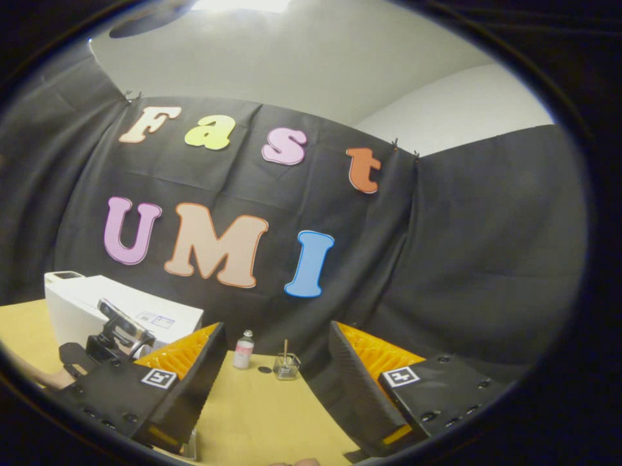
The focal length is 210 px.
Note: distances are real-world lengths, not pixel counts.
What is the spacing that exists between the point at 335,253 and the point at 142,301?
0.75 m

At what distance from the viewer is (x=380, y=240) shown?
2.862 feet

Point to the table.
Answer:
[259,414]

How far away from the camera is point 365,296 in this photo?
34.43 inches

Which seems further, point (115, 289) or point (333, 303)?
point (333, 303)

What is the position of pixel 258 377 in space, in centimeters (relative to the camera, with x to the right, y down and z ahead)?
(-16.5, 59.2, 56.1)

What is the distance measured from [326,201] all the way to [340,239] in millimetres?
187

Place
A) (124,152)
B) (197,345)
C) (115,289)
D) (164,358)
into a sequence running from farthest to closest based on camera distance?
(124,152), (115,289), (197,345), (164,358)

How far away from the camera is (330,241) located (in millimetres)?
846

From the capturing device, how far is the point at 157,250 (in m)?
0.65

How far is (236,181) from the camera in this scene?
0.78 meters

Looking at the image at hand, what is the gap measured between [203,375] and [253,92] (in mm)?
2327

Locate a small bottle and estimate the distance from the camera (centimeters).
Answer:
(243, 349), 58.2 centimeters

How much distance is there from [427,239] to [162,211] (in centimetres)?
110.2

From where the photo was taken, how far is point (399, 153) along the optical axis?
0.97m

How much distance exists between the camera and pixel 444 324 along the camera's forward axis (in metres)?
0.57

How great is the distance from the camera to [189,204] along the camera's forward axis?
70.4 centimetres

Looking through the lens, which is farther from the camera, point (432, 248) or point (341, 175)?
point (341, 175)

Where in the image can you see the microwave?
(77, 303)

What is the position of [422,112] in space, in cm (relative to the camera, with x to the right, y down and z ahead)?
(91.1, -104.6, 117.6)
